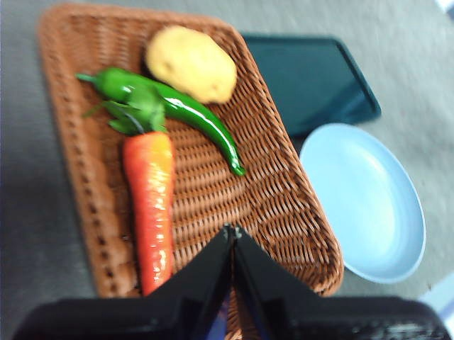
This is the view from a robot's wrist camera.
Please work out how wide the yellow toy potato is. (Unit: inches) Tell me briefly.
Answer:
2.3 inches, roughly.
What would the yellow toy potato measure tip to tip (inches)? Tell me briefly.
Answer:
I make the yellow toy potato about 3.5 inches.
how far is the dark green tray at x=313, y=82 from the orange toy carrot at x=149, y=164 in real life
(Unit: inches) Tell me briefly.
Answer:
Roughly 12.4 inches.
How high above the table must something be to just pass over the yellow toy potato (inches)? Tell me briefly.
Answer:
Its top is 2.9 inches up.
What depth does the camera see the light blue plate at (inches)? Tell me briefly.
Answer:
Depth: 16.7 inches.
